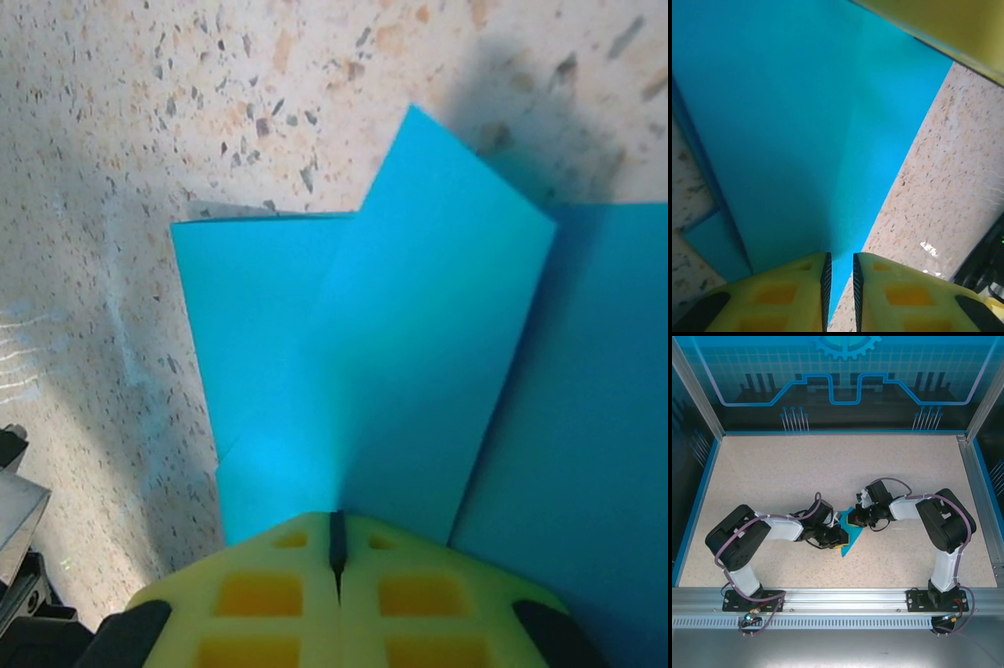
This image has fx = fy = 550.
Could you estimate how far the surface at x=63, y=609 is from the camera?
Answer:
175 mm.
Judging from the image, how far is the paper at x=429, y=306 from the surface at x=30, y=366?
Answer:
242 mm.
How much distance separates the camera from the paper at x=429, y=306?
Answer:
68 mm.
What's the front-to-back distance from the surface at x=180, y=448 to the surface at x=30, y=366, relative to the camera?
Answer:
112 mm.
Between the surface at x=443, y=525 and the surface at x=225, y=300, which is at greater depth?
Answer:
The surface at x=225, y=300.
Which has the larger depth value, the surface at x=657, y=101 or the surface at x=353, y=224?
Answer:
The surface at x=353, y=224.
